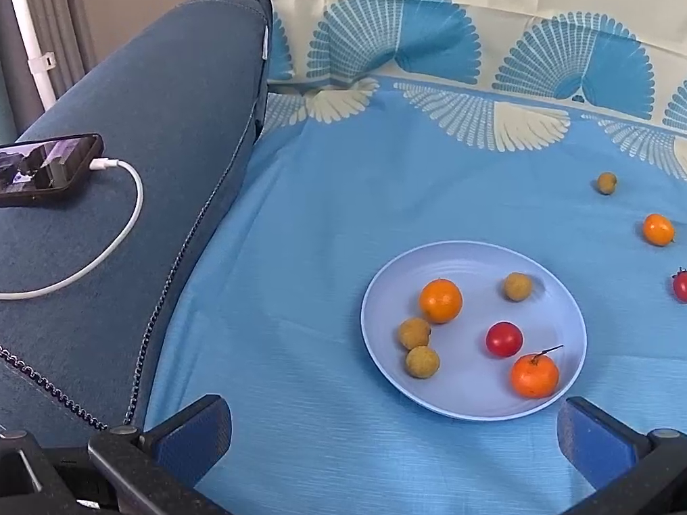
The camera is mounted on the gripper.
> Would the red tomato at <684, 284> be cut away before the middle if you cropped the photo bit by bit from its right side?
yes
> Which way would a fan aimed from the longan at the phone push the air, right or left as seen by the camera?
left
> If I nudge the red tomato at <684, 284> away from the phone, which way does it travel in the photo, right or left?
right
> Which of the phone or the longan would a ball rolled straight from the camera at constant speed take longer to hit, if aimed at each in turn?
the longan
